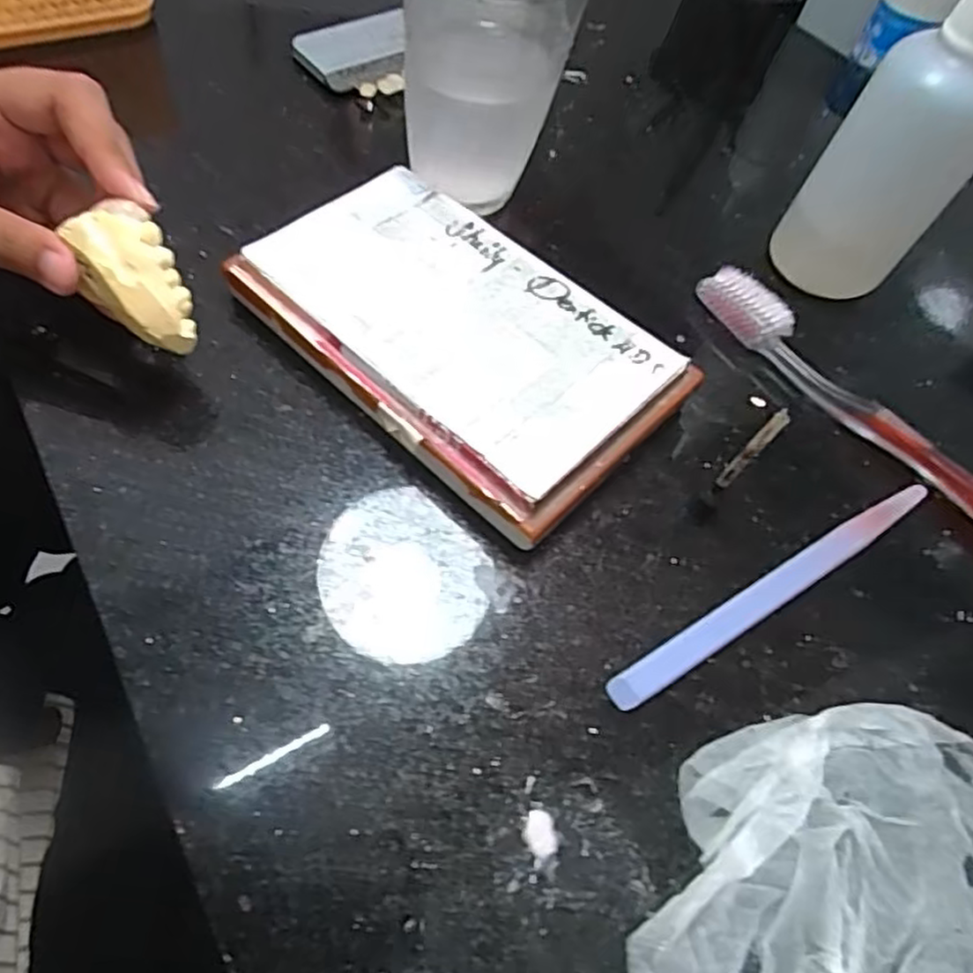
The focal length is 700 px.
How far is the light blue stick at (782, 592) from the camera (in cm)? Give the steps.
Edge pixels: (612, 703), (927, 488)
True span ≈ 12.0 cm
Apparent span = √((927 - 612)² + (703 - 488)²) = 381 px
Depth = focal length × true span / apparent span = 700 × 12.0 / 381 = 22.0 cm
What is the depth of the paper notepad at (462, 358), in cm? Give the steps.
Edge pixels: (312, 210), (610, 472)
True span ≈ 14.5 cm
Apparent span = √((610 - 312)² + (472 - 210)²) = 397 px
Depth = focal length × true span / apparent span = 700 × 14.5 / 397 = 25.6 cm
